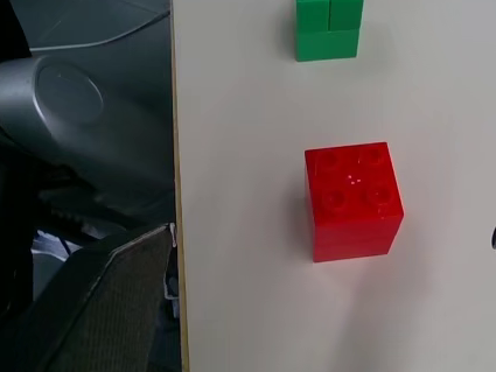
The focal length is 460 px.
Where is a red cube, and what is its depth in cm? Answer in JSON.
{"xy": [353, 199], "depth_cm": 15.7}
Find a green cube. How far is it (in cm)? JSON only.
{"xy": [327, 5], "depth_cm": 20.4}
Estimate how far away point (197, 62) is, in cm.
23.5
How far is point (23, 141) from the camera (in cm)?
34.7
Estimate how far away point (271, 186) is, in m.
0.201
